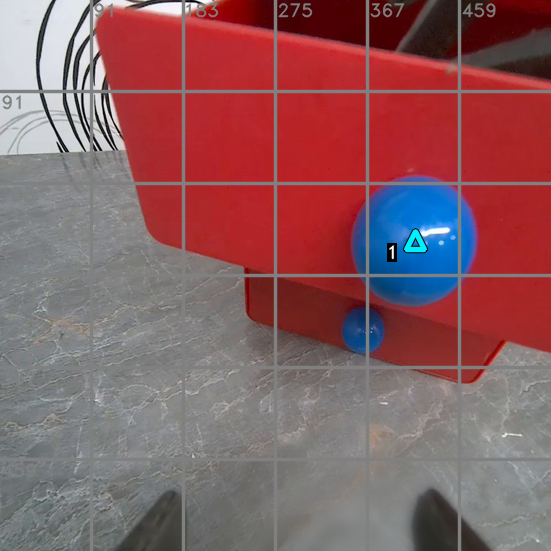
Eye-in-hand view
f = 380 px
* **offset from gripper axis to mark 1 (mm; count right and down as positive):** [27, -59]
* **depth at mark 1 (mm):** 87
